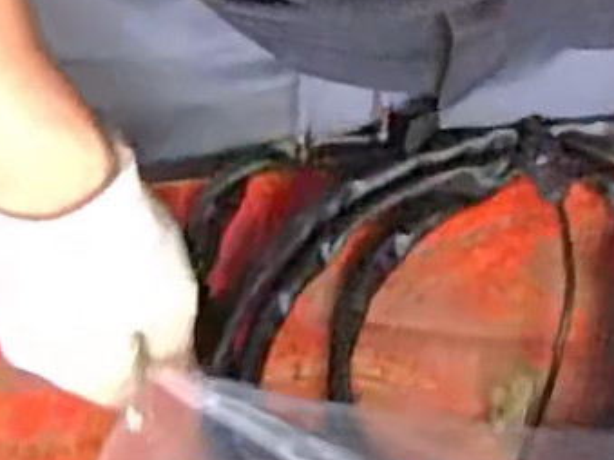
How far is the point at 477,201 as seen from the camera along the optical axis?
601mm

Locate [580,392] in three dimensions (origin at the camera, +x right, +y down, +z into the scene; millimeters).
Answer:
(126, 75, 548)

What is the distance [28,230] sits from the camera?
1.712ft

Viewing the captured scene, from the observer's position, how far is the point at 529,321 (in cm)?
57.9

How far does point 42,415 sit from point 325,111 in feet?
0.660

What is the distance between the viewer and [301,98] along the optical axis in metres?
0.538

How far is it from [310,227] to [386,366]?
7.8cm

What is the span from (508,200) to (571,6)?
164mm

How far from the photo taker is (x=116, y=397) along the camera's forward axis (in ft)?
1.770

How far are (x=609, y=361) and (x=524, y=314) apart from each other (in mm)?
51

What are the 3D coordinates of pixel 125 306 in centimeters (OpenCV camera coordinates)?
(-7.8, 3.4, 52.7)

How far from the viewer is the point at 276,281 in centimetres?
56.3

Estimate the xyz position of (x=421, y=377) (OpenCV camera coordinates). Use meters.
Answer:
(0.055, 0.072, 0.581)

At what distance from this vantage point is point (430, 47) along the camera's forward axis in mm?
459

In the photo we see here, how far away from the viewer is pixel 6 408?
58.5 cm

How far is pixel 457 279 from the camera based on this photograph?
0.593 meters
